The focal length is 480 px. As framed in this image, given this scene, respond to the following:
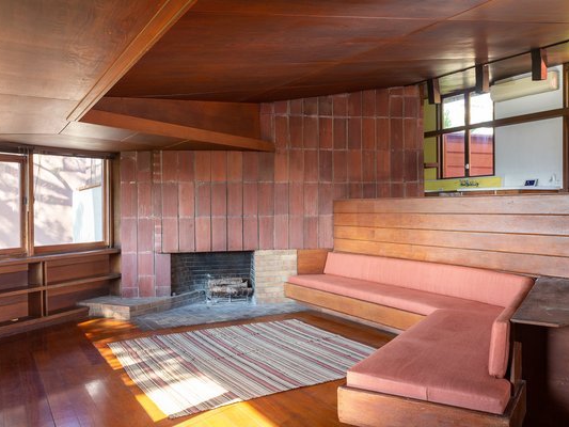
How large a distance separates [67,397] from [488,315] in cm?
312

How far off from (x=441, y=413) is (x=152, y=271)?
460 cm

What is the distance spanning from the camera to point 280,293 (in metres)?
6.34

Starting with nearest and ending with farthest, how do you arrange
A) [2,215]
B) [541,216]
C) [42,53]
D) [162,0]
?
1. [162,0]
2. [42,53]
3. [541,216]
4. [2,215]

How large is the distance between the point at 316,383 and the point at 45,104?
111 inches

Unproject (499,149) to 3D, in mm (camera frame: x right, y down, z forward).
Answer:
(4139, -1225, 9147)

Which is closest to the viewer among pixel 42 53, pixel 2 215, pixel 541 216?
pixel 42 53

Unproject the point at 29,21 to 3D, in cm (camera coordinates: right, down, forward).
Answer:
(-105, -79, 199)

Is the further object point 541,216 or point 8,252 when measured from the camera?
point 8,252

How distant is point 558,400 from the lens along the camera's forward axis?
2729 millimetres

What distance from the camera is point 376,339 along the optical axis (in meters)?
4.61

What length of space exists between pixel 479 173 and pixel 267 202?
5.46 meters

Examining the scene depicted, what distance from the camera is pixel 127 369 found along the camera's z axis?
12.8 ft

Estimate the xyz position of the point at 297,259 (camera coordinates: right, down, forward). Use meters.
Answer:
(0.17, 0.61, 6.31)

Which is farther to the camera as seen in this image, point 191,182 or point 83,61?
point 191,182

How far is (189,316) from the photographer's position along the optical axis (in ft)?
18.7

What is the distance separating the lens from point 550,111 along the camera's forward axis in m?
8.01

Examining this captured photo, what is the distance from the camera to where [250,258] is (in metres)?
6.63

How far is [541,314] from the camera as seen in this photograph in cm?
250

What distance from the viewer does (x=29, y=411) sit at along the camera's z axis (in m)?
3.15

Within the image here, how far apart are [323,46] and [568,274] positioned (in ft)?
8.58

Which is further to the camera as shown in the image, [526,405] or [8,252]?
[8,252]

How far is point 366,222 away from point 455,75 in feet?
7.18
